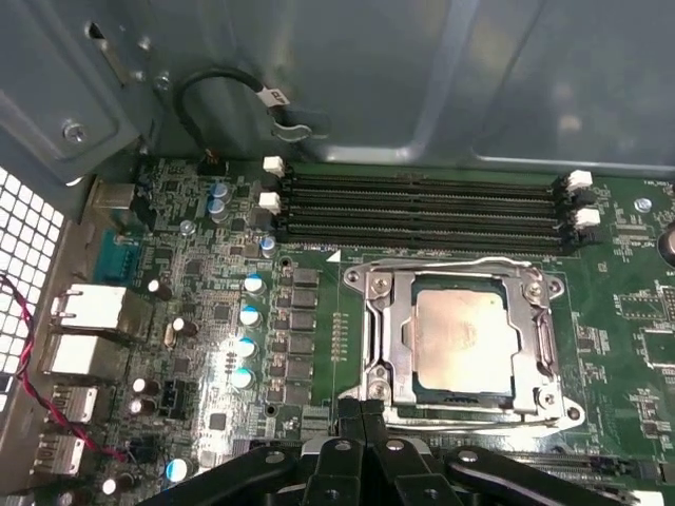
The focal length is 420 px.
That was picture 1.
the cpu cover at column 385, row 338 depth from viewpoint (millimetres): 179
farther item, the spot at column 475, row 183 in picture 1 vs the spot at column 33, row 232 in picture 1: spot at column 475, row 183 in picture 1
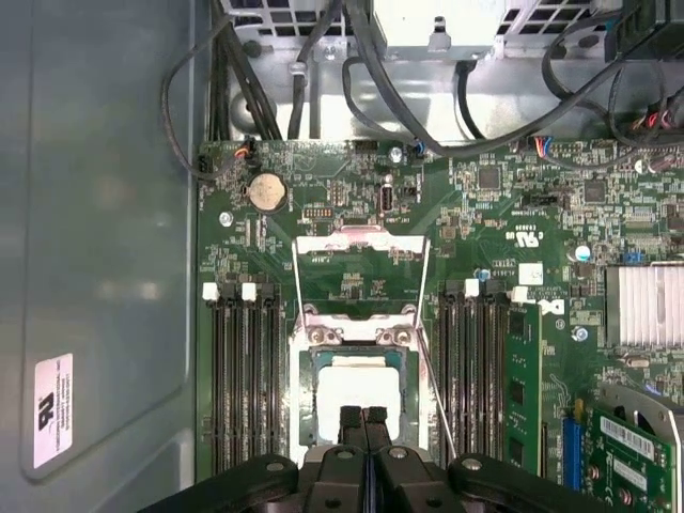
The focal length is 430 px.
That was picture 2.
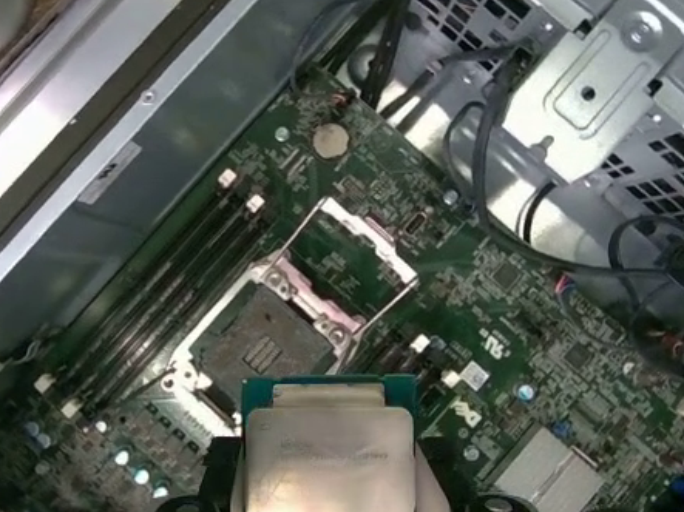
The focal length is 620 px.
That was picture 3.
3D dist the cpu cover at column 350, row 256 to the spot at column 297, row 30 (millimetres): 125
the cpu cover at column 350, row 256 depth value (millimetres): 343
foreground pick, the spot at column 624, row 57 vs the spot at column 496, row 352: spot at column 624, row 57
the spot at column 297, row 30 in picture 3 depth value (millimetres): 286
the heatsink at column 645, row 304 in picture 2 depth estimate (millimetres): 221
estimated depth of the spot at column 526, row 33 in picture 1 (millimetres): 145
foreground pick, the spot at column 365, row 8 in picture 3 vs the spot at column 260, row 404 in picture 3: spot at column 260, row 404 in picture 3
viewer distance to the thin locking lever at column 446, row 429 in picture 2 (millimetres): 228
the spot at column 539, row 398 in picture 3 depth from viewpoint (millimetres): 348
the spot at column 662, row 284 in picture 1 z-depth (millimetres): 195
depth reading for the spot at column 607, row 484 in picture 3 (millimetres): 348
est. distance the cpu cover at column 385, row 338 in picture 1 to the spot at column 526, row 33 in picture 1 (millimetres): 127
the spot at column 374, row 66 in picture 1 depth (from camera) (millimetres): 165
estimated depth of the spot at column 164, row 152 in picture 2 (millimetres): 202
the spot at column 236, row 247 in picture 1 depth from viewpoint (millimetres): 200
